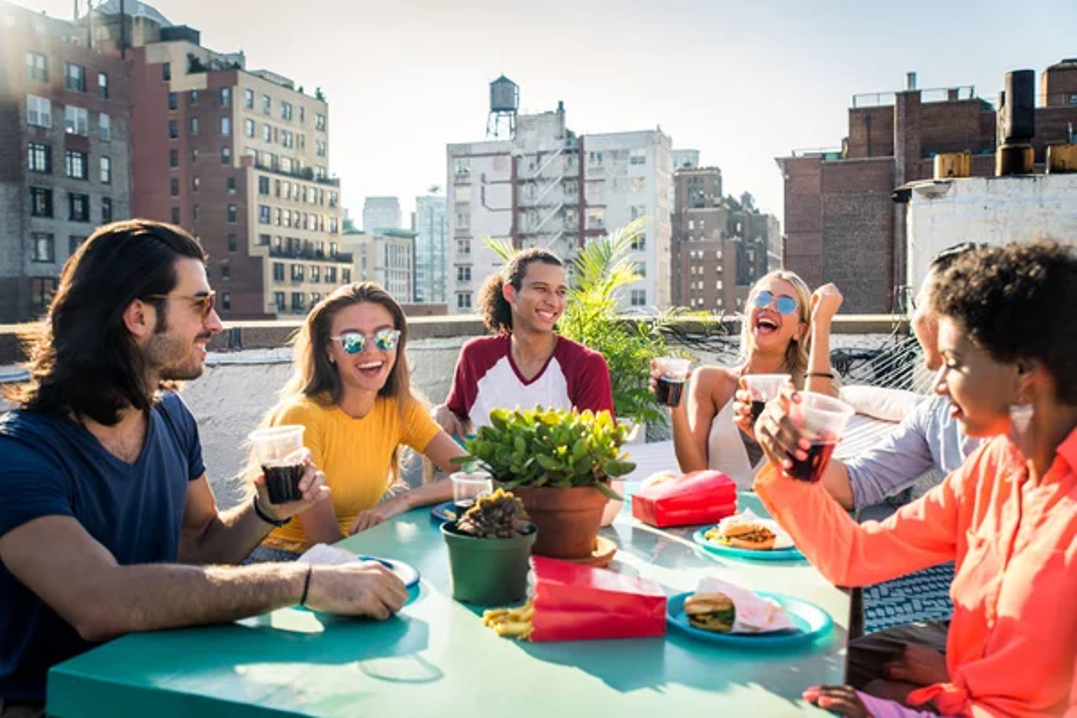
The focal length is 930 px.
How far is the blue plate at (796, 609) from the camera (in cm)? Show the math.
Edges: (666, 621), (833, 621)
True span ~ 31.6 cm
Span in the image = 833 - 666 = 167 px
Depth = focal length * true span / span in the image = 930 * 31.6 / 167 = 176.0 cm
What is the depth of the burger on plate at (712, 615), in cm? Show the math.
Edges: (684, 611), (735, 611)
True span ~ 9.7 cm
Span in the image = 735 - 684 = 51 px
Depth = focal length * true span / span in the image = 930 * 9.7 / 51 = 176.9 cm
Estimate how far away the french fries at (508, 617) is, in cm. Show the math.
Edges: (481, 619), (532, 619)
True span ~ 9.6 cm
Span in the image = 532 - 481 = 51 px
Depth = focal length * true span / span in the image = 930 * 9.6 / 51 = 175.1 cm
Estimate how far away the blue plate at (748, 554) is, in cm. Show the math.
Edges: (692, 535), (804, 560)
True span ~ 28.6 cm
Span in the image = sqrt((804 - 692)**2 + (560 - 535)**2) = 115 px
Depth = focal length * true span / span in the image = 930 * 28.6 / 115 = 231.3 cm
